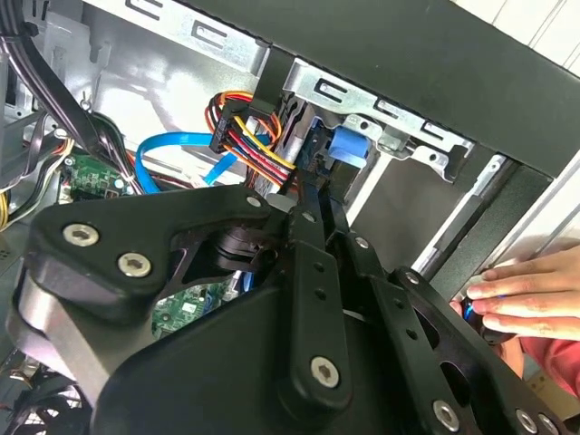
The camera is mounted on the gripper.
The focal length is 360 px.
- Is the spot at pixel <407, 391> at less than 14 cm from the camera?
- Yep.
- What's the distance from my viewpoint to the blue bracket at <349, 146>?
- Around 16 cm.
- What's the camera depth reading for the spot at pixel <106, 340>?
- 7 cm or so.
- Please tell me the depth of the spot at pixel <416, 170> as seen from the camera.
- It's 24 cm away.
